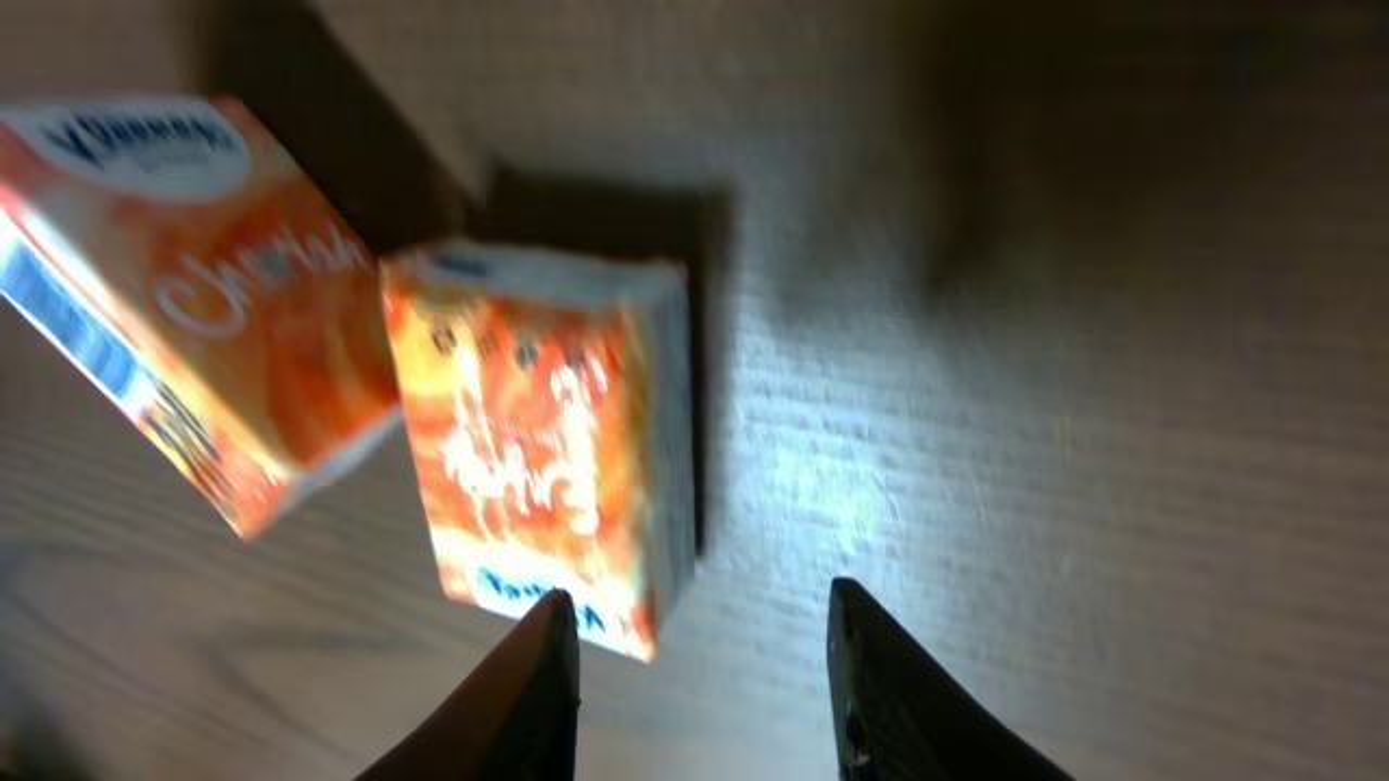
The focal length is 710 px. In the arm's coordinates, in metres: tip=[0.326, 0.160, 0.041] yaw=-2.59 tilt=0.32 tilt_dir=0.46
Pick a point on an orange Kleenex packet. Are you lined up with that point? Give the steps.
Orange Kleenex packet: at (189, 270)
Spot straight below the gripper: (770, 466)
Error right in the image ≈ -0.090 m
Error up in the image ≈ 0.041 m
Image right, in the arm's axes = (cos(yaw), sin(yaw)) = (cos(-2.59), sin(-2.59)) = (-0.852, -0.524)
Image up, in the arm's axes = (-sin(yaw), cos(yaw)) = (0.524, -0.852)
Move = error right · image right + error up · image up = -0.090 · (-0.852, -0.524) + 0.041 · (0.524, -0.852) = (0.098, 0.012) m
Goal = tip + move = (0.326, 0.160) + (0.098, 0.012) = (0.424, 0.172) m
Distance to move = √(0.098² + 0.012²) = 0.099 m
Lined up (within 0.02 m)? 0.099 ≥ 0.02, so no
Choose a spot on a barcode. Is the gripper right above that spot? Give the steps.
Barcode: at (113, 378)
Spot straight below the gripper: (770, 466)
Error right in the image ≈ -0.097 m
Error up in the image ≈ 0.026 m
Image right, in the arm's axes = (cos(yaw), sin(yaw)) = (cos(-2.59), sin(-2.59)) = (-0.852, -0.524)
Image up, in the arm's axes = (-sin(yaw), cos(yaw)) = (0.524, -0.852)
Move = error right · image right + error up · image up = -0.097 · (-0.852, -0.524) + 0.026 · (0.524, -0.852) = (0.096, 0.029) m
Goal = tip + move = (0.326, 0.160) + (0.096, 0.029) = (0.422, 0.189) m
Distance to move = √(0.096² + 0.029²) = 0.100 m
Lined up (within 0.02 m)? 0.100 ≥ 0.02, so no
